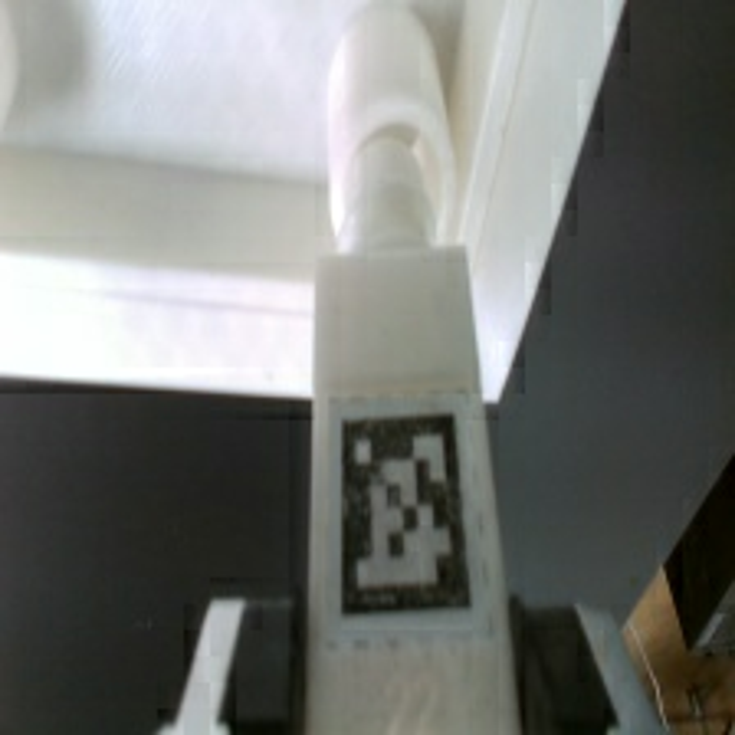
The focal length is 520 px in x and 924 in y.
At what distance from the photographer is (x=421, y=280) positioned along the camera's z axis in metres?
0.09

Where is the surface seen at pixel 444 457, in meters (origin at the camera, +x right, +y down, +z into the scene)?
(0.011, 0.008, 0.076)

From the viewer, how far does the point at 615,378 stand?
22.0cm

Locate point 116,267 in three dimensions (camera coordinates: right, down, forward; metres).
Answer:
(-0.069, -0.014, 0.140)

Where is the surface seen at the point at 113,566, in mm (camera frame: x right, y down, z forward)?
(-123, 55, 247)

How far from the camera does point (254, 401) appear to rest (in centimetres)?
20.7

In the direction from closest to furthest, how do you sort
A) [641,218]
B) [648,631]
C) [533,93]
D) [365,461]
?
[365,461]
[533,93]
[641,218]
[648,631]

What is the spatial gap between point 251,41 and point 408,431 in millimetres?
93

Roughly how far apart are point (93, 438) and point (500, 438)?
17.0cm

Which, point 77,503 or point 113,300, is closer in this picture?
point 113,300

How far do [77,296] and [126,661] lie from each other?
0.19 m

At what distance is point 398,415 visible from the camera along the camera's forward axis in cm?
7.8

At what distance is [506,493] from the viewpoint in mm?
250

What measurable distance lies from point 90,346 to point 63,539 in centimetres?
11.5

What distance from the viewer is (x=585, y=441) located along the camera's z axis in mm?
237

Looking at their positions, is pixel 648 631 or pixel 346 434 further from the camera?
pixel 648 631

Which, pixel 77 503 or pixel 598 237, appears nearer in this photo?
pixel 598 237

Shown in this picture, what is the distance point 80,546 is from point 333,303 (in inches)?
8.15

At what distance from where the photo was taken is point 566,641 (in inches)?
2.79

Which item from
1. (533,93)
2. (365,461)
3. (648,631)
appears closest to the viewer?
(365,461)

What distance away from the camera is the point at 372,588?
7.2cm

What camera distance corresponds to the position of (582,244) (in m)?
0.19
